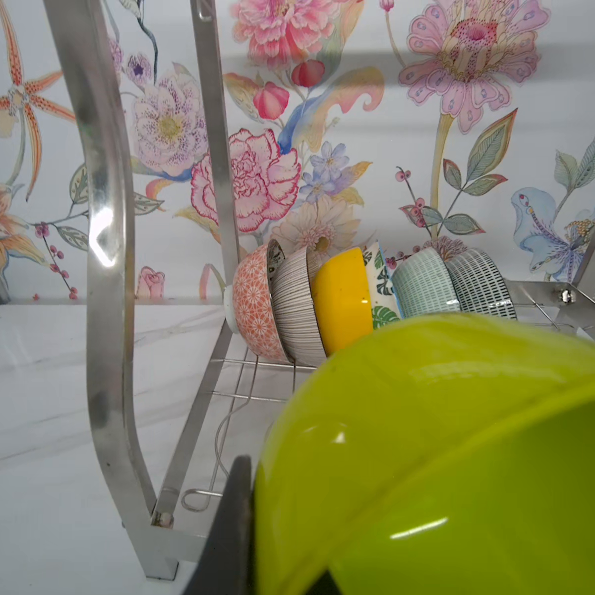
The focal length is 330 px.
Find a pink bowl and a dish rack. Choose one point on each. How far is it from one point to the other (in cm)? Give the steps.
Pink bowl: pixel (250, 283), depth ≈ 29.1 cm
Dish rack: pixel (558, 306), depth ≈ 36.9 cm
Gap in the image plane ≈ 33.9 cm
Depth gap = 36.9 - 29.1 = 7.8 cm
Straight-line distance = sqrt(gap in the image plane^2 + depth gap^2) = sqrt(33.9^2 + 7.8^2) = 34.8 cm
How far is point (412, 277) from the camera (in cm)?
28.3
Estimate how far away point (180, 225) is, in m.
0.500
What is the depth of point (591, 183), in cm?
43.0
